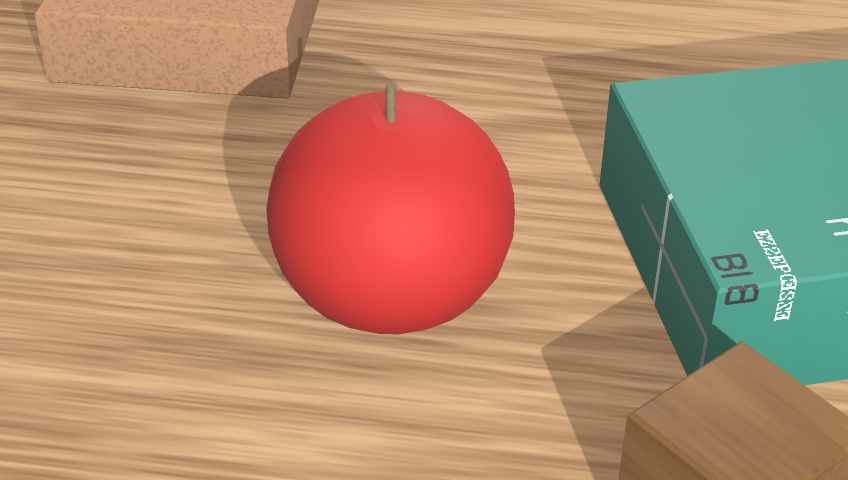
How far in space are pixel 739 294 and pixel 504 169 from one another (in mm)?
67

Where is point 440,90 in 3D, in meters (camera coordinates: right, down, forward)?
(0.005, -0.048, 0.486)

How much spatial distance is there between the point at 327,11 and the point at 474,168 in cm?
17.0

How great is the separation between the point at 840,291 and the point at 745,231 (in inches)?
1.06

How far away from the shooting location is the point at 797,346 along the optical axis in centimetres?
37.5

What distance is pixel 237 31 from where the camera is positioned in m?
0.466

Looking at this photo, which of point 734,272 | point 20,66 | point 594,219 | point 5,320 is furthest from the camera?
point 20,66

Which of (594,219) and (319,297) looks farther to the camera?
(594,219)

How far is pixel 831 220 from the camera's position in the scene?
37.7 centimetres

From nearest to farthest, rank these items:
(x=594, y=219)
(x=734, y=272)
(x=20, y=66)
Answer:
(x=734, y=272), (x=594, y=219), (x=20, y=66)

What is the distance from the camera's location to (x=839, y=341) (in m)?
0.376

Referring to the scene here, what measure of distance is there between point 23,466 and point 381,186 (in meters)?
0.109

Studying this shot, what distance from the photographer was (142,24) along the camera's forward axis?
1.536 feet

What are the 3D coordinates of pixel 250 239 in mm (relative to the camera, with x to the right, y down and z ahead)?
(-49, 0, 428)

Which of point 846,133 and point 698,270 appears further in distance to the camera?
point 846,133

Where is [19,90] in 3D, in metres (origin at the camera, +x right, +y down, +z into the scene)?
(-0.129, -0.048, 0.483)

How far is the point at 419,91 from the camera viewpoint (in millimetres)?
485

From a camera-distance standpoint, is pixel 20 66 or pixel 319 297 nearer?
pixel 319 297

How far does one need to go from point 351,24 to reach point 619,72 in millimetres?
93

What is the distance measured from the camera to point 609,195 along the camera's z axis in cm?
43.8

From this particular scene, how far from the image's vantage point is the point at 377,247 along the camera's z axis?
36.0 centimetres

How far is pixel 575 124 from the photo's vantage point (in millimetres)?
472

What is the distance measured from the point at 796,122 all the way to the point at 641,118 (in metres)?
0.042
